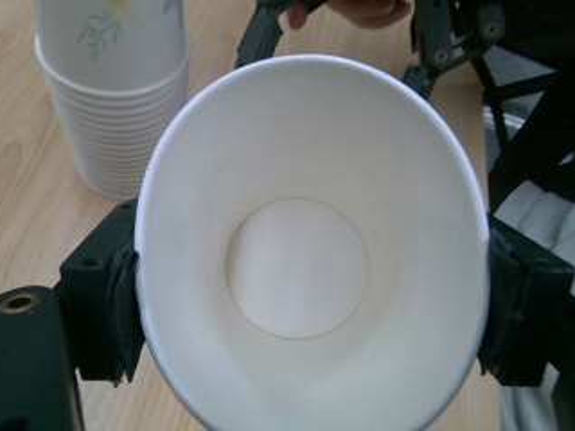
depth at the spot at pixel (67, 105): 181 millimetres.
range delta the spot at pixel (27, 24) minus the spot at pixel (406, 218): 196 millimetres.
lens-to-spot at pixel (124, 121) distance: 187 millimetres.
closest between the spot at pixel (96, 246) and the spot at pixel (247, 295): The spot at pixel (96, 246).
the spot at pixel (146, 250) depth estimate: 77 millimetres.
